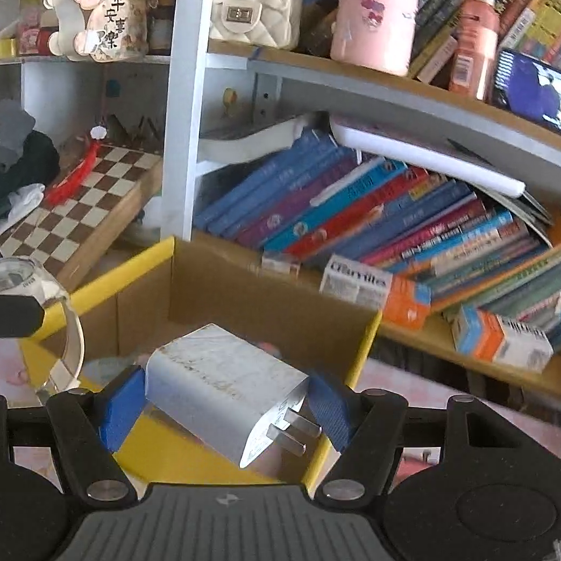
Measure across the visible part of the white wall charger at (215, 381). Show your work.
True span ≈ 5.2 cm
Edges: (163, 346), (285, 429)
Span in the image = √((285 − 163)² + (429 − 346)²) = 148 px
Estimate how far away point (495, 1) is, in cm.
29.6
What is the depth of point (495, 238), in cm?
42.5
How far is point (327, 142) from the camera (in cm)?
48.9
